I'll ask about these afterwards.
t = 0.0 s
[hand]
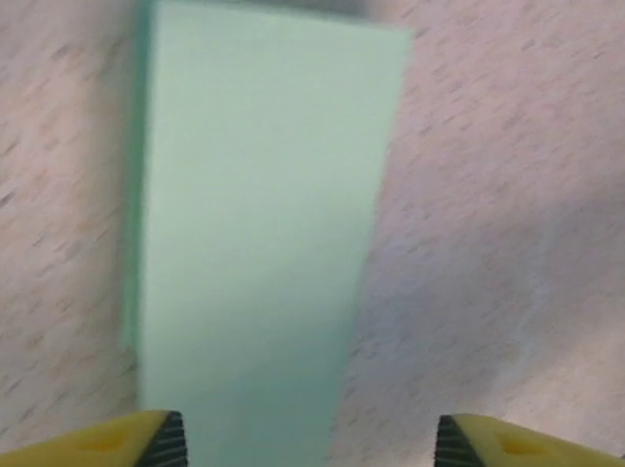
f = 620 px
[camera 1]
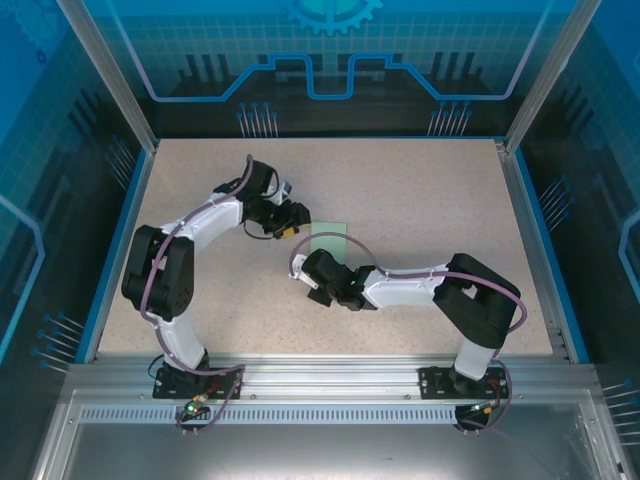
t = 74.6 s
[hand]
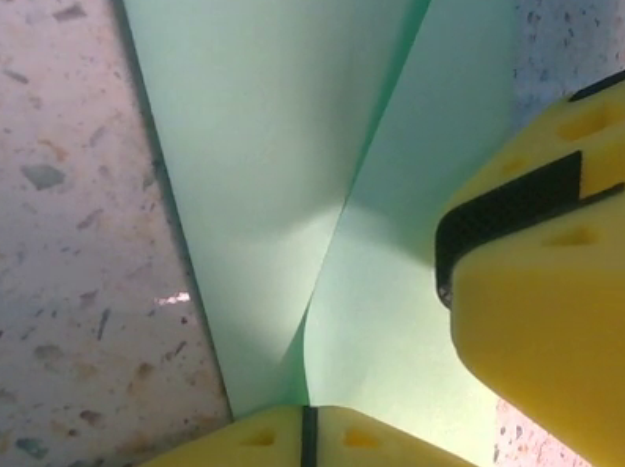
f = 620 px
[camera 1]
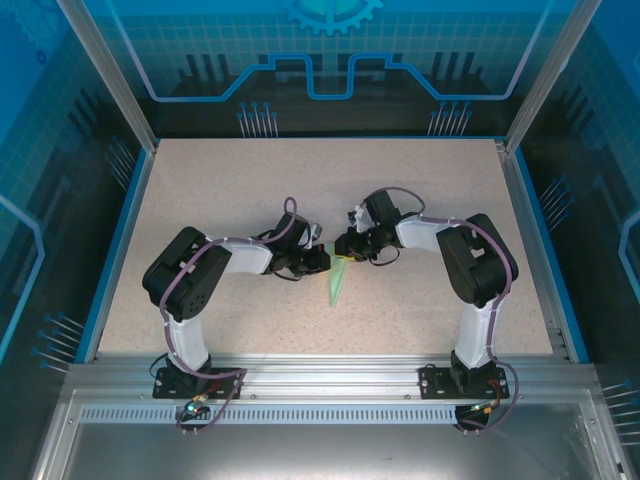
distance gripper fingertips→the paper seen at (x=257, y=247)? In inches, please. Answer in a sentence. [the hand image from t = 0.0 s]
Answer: The gap is 4.2 in.
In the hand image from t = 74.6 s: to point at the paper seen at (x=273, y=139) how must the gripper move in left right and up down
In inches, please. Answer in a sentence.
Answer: Slide 0.2 in left and 1.7 in up.
